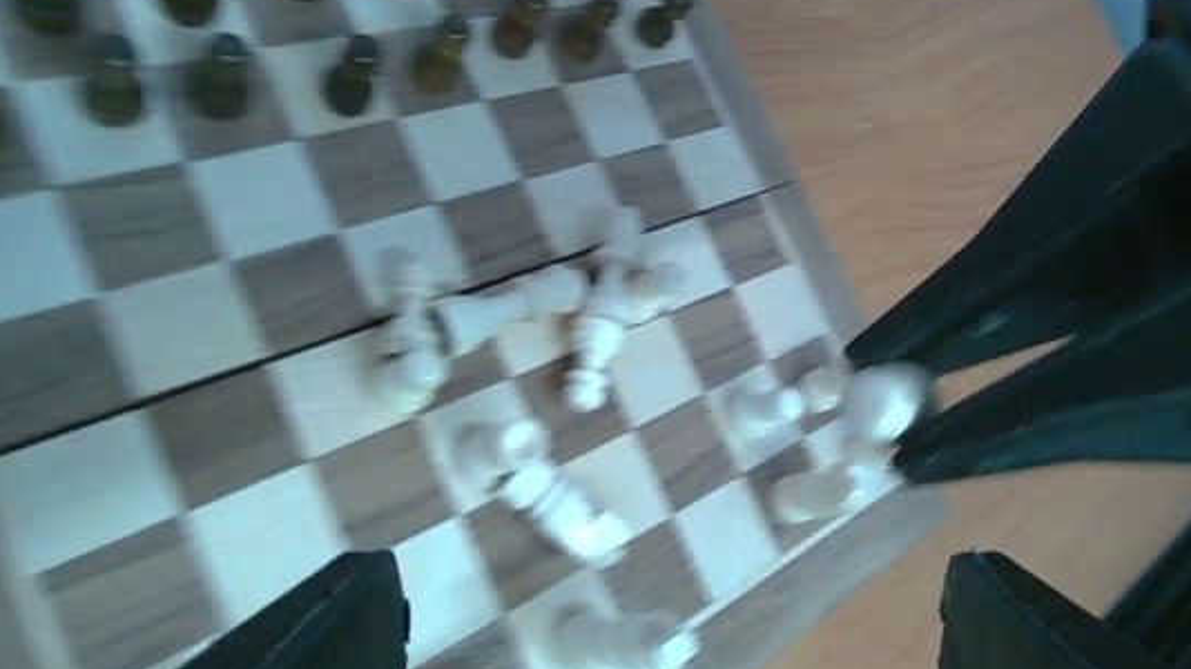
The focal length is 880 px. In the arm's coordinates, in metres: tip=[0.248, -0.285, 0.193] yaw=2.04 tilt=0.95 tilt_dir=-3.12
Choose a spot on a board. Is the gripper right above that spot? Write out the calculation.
Board: at (181, 438)
Where the gripper would land: (358, 630)
Gap right in the image ≈ -0.048 m
Gap up in the image ≈ 0.043 m
Image right, in the arm's axes = (cos(yaw), sin(yaw)) = (cos(2.04), sin(2.04)) = (-0.452, 0.892)
Image up, in the arm's axes = (-sin(yaw), cos(yaw)) = (-0.892, -0.452)
Move = gap right * image right + gap up * image up = -0.048 * (-0.452, 0.892) + 0.043 * (-0.892, -0.452) = (-0.017, -0.062) m
Goal = tip + move = (0.248, -0.285) + (-0.017, -0.062) = (0.231, -0.347) m
Length of the move = sqrt((-0.017)^2 + (-0.062)^2) = 0.064 m
Lined up (within 0.02 m)? 0.064 >= 0.02, so no
